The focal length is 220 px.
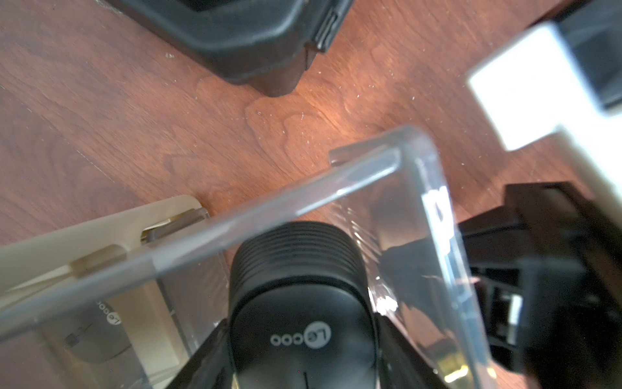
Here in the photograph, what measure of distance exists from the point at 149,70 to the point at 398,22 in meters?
0.192

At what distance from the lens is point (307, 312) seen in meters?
0.076

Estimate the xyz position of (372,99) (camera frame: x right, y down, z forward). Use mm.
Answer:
(52, -74, 171)

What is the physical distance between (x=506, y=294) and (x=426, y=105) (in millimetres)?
131

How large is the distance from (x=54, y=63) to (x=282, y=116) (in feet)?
0.584

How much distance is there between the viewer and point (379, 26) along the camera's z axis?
0.530ft

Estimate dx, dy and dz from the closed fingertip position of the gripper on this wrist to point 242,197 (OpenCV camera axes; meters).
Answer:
(-0.054, -0.053, 0.090)

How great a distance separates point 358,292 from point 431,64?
17.3 cm

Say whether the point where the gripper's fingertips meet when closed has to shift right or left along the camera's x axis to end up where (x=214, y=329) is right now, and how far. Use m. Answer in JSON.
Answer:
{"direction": "left", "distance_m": 0.035}

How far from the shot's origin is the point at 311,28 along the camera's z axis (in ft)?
0.220

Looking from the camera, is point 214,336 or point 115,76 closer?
point 214,336

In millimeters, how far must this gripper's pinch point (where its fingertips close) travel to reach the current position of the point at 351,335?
25

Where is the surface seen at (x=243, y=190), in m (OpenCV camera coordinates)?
(-0.053, -0.008, 0.184)

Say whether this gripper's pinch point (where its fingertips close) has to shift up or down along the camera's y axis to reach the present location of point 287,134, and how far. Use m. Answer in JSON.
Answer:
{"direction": "up", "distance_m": 0.100}

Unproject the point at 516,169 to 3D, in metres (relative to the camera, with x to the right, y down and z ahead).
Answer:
(0.174, -0.024, 0.179)

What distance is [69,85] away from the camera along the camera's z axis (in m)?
0.170

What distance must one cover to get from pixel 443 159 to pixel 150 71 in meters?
0.240

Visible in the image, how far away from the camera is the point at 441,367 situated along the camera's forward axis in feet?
0.481

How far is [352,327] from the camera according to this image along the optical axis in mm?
77

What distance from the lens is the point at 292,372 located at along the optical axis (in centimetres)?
7.8

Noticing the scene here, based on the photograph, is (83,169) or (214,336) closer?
(214,336)

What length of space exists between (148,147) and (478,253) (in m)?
0.234

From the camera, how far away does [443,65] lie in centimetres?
16.6

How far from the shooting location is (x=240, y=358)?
0.079m

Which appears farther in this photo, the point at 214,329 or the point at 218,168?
the point at 218,168
